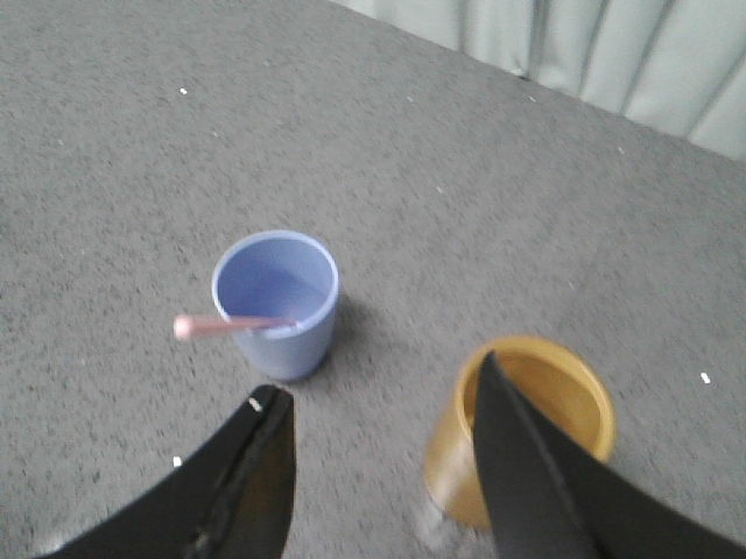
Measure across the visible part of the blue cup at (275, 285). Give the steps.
Actual size ≈ 10.4 cm
Edges: (248, 236), (318, 361)
Apparent size = sqrt((318 - 248)^2 + (361 - 236)^2) = 143 px
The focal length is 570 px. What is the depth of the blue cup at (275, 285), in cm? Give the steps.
Distance from the camera = focal length * actual size / apparent size = 570 * 10.4 / 143 = 41.5 cm
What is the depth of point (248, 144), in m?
0.57
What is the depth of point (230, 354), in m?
0.45
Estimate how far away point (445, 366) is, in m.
0.45
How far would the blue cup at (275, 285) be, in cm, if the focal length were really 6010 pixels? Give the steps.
Distance from the camera = focal length * actual size / apparent size = 6010 * 10.4 / 143 = 437.1 cm
